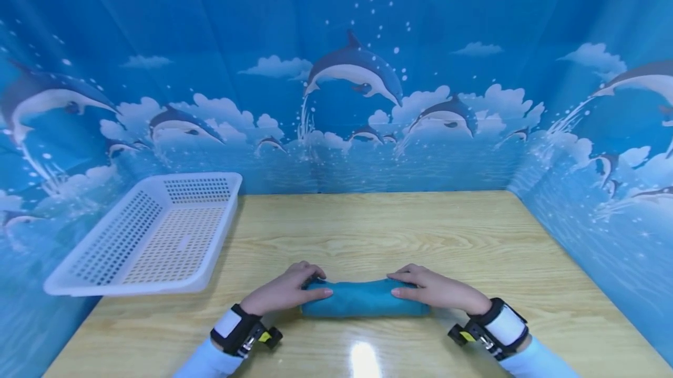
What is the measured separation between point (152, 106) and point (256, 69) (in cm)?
23.9

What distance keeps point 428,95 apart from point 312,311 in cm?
50.8

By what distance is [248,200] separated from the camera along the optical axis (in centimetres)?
73.2

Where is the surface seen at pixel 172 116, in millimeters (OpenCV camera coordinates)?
(-354, -173, 534)

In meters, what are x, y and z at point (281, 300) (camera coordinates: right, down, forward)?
(-0.087, 0.191, 0.388)

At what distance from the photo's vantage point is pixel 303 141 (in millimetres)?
598

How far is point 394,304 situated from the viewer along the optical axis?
43.8cm

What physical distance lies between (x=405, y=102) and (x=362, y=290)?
1.358ft

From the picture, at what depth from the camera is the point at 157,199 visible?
66.7cm

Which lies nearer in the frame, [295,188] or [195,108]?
[195,108]

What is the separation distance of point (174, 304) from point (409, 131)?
24.69 inches

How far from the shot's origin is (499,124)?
21.99 inches

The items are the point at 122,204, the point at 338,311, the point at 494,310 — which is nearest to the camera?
the point at 494,310

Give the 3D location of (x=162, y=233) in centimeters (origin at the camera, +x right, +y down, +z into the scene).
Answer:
(-43.9, 12.3, 62.5)

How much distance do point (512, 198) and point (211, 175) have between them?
2.802 ft

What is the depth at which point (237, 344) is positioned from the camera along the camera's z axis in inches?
14.21

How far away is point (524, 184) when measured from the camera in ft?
2.288

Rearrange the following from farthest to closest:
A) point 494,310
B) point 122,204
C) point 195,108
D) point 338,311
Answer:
point 122,204, point 195,108, point 338,311, point 494,310

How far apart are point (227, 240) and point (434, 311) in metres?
0.488

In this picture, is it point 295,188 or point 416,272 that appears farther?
point 295,188

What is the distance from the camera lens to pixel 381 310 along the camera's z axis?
0.444 metres

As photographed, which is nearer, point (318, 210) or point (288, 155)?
point (288, 155)

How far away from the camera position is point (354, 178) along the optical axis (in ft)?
2.260
